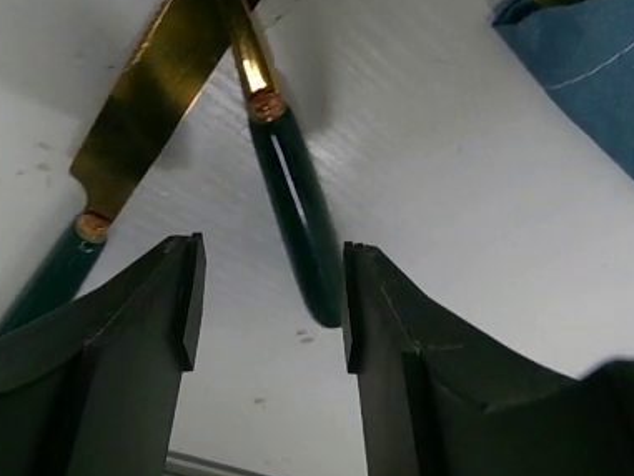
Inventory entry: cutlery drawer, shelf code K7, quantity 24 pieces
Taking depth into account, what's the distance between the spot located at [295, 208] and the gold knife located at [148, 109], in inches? 1.7
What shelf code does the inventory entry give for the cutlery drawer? The shelf code for the cutlery drawer is K7.
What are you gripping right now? Nothing, the jaws are open
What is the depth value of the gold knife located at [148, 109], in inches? 5.5
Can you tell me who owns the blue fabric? I can't tell who owns it from a photo.
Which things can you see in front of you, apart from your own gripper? A gold knife, another green-handled gold utensil, blue fabric
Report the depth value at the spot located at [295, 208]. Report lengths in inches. 6.3
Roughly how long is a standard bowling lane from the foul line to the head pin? About 18 metres (60 feet)
